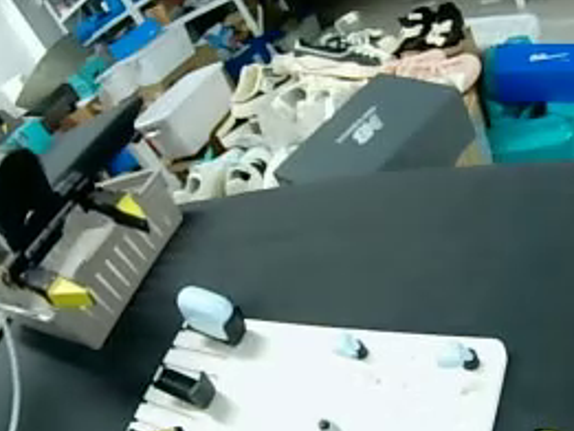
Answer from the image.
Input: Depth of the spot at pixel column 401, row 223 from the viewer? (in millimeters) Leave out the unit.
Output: 400
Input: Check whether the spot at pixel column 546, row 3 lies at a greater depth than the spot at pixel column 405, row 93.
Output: Yes.
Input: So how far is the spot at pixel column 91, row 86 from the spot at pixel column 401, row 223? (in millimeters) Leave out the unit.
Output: 3576
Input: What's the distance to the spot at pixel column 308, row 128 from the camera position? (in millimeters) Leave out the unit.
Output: 1020
